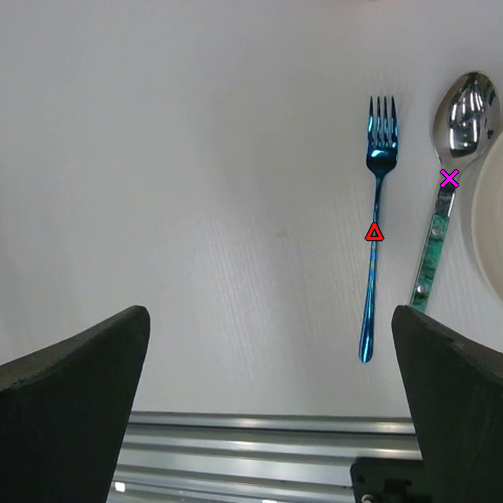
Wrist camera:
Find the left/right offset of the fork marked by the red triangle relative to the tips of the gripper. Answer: 8.0 centimetres right
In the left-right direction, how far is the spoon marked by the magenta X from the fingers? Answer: 12.9 centimetres right
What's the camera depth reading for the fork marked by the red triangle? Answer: About 32.9 centimetres
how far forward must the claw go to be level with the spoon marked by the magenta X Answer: About 15.7 centimetres
